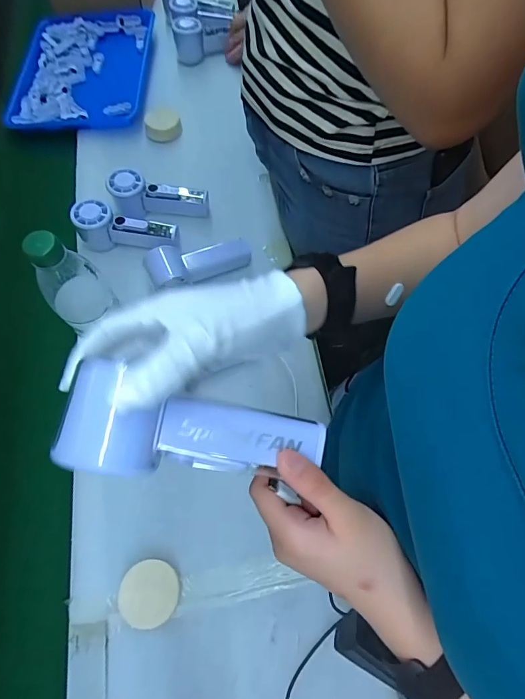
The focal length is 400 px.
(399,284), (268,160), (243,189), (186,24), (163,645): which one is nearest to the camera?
(399,284)

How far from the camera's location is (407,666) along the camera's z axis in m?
0.23

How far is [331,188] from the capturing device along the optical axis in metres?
0.47

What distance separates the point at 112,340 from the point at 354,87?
1.078 feet

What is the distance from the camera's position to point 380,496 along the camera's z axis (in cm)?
25.7

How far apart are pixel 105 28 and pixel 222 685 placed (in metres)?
1.17

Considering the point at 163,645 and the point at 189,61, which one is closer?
the point at 163,645

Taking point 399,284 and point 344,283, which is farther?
point 399,284

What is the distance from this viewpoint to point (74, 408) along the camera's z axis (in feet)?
0.70

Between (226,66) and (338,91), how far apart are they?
23.85 inches

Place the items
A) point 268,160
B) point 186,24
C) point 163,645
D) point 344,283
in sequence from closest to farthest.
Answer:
point 344,283, point 163,645, point 268,160, point 186,24

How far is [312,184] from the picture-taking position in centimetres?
48.6

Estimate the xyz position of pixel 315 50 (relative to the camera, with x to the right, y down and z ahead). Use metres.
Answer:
(0.051, -0.286, 0.390)

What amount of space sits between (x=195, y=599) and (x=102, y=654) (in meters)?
0.11

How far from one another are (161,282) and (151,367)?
1.273ft

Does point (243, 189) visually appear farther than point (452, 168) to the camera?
Yes

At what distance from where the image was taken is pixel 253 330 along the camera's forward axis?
0.769ft

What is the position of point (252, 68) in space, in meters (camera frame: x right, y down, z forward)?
(-0.011, -0.319, 0.465)

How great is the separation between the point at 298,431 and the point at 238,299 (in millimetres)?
90

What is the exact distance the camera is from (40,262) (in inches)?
14.84

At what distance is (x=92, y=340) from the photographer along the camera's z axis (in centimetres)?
24.5

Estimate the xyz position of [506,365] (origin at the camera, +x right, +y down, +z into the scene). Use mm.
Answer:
(91, 6, 149)

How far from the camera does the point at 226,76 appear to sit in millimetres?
874
